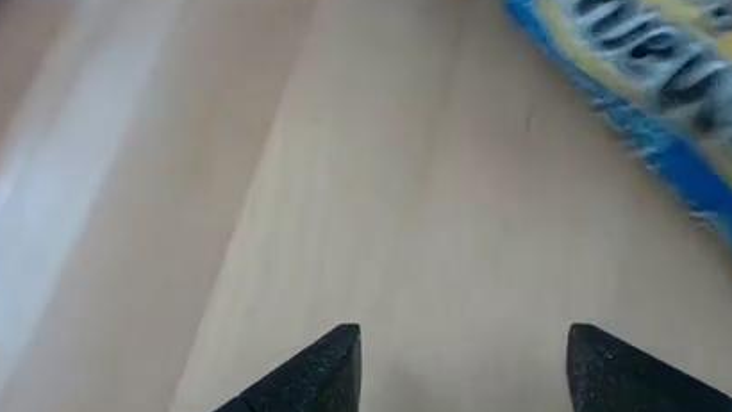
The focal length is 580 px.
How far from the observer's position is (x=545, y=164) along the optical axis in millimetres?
134

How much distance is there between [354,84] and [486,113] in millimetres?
38

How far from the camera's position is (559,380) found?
0.371 ft

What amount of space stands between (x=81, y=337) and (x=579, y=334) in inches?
4.90

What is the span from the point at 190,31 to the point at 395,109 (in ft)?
0.256

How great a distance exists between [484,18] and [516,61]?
0.017 metres

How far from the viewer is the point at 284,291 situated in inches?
5.54

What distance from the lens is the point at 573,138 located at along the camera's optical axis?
13.4 cm

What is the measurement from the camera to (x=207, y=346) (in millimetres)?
141

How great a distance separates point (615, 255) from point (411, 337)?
48mm

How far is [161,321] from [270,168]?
48mm

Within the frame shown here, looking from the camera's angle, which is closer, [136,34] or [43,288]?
[43,288]

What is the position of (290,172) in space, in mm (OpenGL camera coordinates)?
(-20, 9, -155)

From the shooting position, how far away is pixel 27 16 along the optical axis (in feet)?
0.716

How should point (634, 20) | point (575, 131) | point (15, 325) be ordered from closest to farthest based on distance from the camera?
point (634, 20)
point (575, 131)
point (15, 325)

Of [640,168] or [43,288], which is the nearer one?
[640,168]

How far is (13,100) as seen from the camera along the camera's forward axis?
0.660 feet

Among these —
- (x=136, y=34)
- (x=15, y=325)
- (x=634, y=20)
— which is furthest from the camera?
(x=136, y=34)

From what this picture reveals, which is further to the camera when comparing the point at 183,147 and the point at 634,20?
the point at 183,147

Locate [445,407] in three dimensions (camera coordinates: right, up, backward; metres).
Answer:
(0.017, -0.042, -0.118)

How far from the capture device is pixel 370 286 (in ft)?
0.441

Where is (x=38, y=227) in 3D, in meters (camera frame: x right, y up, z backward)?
(-0.094, -0.007, -0.174)

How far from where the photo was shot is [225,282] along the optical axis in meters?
0.147
